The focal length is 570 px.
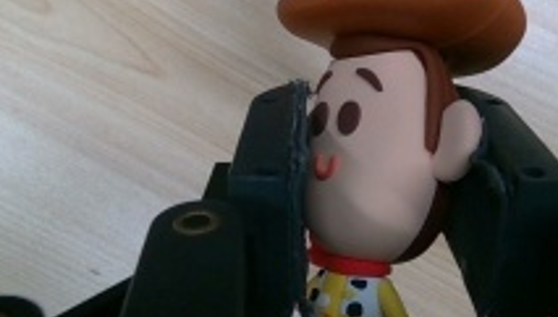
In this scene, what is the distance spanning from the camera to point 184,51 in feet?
0.743

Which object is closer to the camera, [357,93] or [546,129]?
[357,93]

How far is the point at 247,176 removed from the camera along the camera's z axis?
7.7 cm

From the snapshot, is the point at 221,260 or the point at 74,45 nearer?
the point at 221,260

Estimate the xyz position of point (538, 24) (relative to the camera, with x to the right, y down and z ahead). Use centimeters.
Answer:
(10.9, -5.6, 22.8)

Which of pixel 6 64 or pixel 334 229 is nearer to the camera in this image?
pixel 334 229

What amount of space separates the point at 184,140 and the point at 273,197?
0.156 m

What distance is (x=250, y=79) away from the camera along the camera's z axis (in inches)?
8.95

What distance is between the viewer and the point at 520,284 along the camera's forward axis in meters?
0.078

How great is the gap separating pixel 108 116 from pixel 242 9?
2.64 inches

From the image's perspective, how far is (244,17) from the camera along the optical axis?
226 mm

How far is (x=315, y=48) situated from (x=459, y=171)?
0.149m

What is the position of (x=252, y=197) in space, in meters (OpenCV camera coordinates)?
(-0.003, 0.005, 0.078)

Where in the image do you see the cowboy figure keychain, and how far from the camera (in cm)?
[381,179], 8.9 cm

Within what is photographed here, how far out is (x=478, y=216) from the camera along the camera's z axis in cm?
8.2

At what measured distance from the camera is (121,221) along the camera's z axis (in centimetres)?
23.0

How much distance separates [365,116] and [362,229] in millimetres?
18

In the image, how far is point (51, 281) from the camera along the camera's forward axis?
0.760 feet
